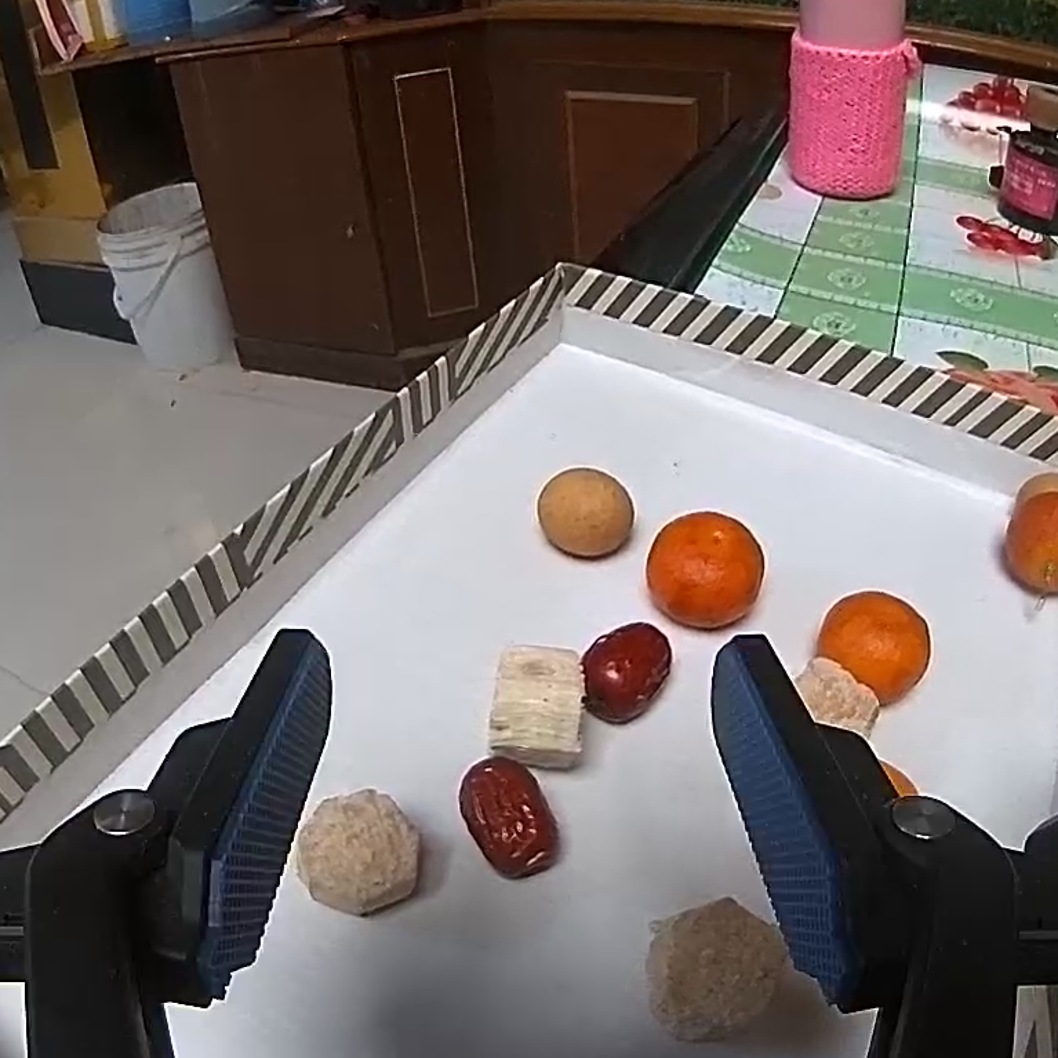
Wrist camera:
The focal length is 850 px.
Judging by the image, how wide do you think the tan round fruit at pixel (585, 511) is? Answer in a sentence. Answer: It measures about 2.8cm.
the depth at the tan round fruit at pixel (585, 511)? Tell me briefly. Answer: Roughly 24.2cm.
